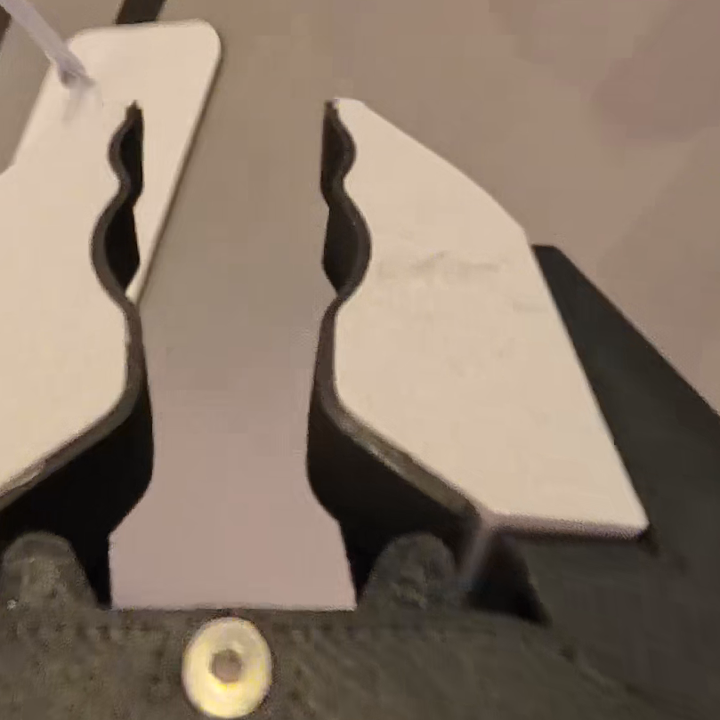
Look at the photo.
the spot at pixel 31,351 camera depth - 74 millimeters.
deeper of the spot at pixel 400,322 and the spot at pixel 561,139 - The spot at pixel 561,139.
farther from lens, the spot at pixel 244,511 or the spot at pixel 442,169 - The spot at pixel 244,511.
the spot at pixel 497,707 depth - 57 millimeters.
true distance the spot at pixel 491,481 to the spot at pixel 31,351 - 47 millimeters.
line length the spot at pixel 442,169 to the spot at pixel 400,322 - 33 millimeters.
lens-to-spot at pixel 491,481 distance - 73 millimeters.
